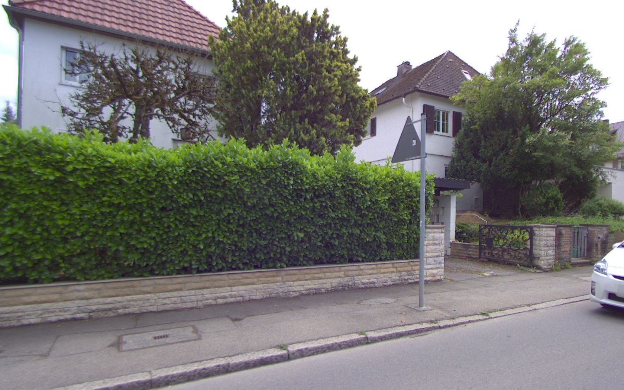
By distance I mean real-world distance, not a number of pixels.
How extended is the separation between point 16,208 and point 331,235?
14.1 feet

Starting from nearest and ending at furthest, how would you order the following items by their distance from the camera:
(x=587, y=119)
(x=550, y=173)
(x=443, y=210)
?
(x=443, y=210)
(x=587, y=119)
(x=550, y=173)

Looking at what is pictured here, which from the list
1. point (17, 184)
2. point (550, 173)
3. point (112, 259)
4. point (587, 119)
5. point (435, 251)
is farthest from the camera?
point (550, 173)

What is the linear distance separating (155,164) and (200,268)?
1592mm

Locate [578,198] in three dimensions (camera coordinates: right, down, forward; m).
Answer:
(11.85, 0.15, 15.61)

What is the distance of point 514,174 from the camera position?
14.5 meters

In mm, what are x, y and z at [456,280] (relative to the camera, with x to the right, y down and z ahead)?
(3059, 1732, 7546)

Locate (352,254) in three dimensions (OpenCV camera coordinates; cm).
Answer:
(77, 106, 674)

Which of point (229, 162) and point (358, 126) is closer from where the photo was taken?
point (229, 162)

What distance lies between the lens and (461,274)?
8079mm

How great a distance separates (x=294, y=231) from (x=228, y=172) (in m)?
1.41

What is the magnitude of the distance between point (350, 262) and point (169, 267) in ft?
9.96

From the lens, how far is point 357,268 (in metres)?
6.70

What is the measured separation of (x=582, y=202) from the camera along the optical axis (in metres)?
13.5

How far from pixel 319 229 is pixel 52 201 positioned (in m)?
3.68

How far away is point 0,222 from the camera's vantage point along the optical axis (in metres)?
4.41

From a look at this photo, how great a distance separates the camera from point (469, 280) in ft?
24.9

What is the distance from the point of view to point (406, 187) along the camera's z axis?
6945mm

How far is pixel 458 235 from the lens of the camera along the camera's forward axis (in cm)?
1280

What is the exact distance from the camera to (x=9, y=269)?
4.53m

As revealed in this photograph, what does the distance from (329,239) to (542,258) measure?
6.66 metres

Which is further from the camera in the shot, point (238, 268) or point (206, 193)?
point (238, 268)

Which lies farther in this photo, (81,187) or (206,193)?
(206,193)
